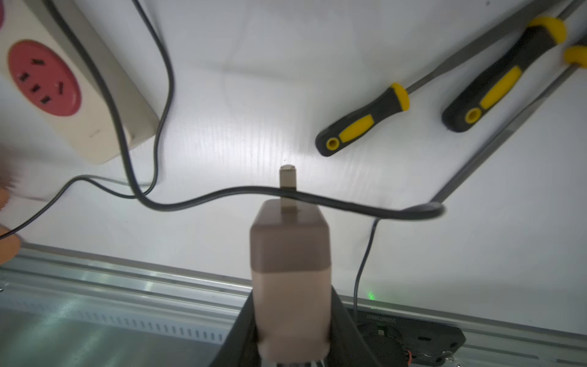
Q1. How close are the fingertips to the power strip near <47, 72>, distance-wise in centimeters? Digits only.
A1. 17.9

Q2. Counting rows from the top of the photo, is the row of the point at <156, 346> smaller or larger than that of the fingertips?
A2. larger

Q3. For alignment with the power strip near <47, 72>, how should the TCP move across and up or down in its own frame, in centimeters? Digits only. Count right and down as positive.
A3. (-14.1, -8.7)

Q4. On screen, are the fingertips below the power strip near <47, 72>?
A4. yes

